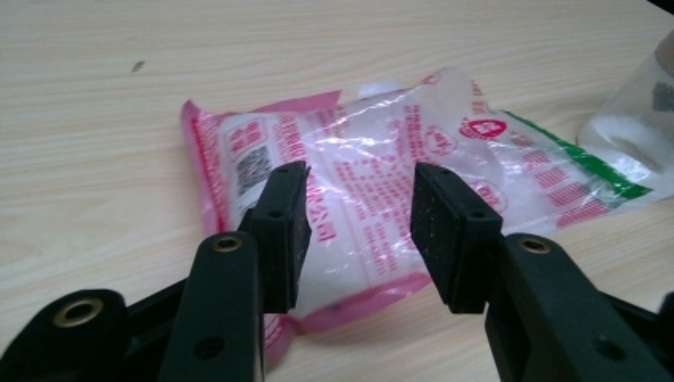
From where the camera stands, is the spot at pixel x=457, y=276 or the spot at pixel x=323, y=231 closer? Tell me briefly.
The spot at pixel x=457, y=276.
From where this photo was taken, how far away is the spot at pixel x=321, y=258? Tell me briefly.
I'd estimate 14cm.
From the camera's point of view, how much farther is the spot at pixel x=285, y=74 than the spot at pixel x=588, y=187? Tell me briefly.
Around 11cm deeper.
